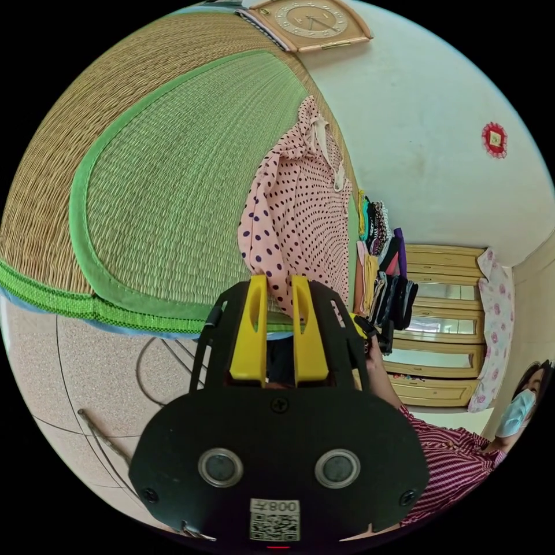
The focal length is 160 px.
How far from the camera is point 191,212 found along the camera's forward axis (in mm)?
156

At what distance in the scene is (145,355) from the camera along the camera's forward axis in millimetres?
621

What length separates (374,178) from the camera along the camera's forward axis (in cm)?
110.4

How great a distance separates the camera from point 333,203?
0.566m

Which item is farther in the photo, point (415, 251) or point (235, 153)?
point (415, 251)

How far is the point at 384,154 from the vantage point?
836 millimetres

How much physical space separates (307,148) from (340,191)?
1.294 feet

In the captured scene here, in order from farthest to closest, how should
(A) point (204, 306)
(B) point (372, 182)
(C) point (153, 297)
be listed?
(B) point (372, 182), (A) point (204, 306), (C) point (153, 297)

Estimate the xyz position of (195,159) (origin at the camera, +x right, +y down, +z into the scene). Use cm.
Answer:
(-10.3, -14.9, 14.8)

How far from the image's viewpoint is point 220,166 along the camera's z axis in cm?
17.9

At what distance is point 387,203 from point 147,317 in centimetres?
192.5

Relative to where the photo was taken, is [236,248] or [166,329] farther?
[236,248]

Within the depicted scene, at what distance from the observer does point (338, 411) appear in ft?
0.144

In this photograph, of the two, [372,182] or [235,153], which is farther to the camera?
[372,182]

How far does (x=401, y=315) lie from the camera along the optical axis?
128.1 centimetres

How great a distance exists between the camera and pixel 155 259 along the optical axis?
5.01 inches

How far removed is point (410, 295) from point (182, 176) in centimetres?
180.4

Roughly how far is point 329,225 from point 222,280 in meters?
0.457

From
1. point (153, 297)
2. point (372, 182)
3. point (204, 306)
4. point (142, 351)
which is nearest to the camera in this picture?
point (153, 297)

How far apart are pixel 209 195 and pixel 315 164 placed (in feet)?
1.349

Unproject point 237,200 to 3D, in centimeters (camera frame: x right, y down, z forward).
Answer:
(-6.0, -11.8, 21.2)

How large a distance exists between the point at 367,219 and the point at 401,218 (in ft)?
2.342

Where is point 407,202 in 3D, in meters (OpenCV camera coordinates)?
(1.281, -0.805, 1.202)
